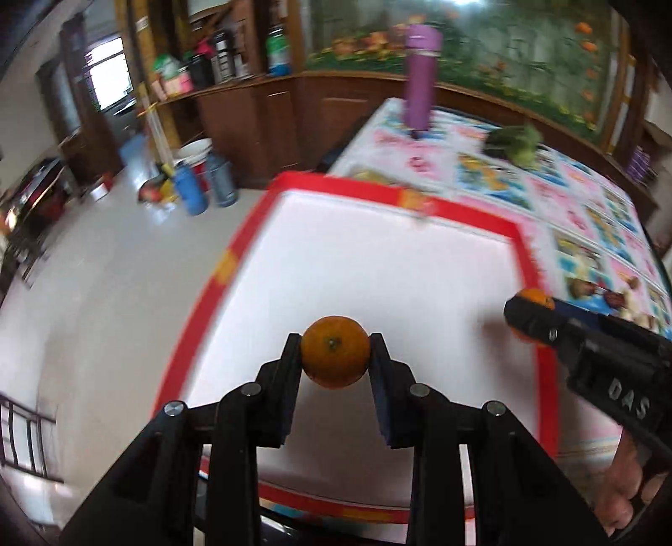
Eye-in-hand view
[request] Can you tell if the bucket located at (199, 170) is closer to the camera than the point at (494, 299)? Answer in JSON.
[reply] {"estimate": false}
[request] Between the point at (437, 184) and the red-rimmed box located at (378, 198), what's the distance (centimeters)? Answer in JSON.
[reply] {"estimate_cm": 11.9}
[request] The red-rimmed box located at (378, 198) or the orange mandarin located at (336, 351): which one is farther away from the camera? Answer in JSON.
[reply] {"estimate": "red-rimmed box"}
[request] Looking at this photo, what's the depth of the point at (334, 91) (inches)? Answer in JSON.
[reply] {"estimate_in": 42.4}
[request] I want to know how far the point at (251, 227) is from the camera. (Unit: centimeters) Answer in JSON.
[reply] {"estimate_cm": 21.5}
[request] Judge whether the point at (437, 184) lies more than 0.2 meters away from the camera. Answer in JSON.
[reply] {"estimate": true}
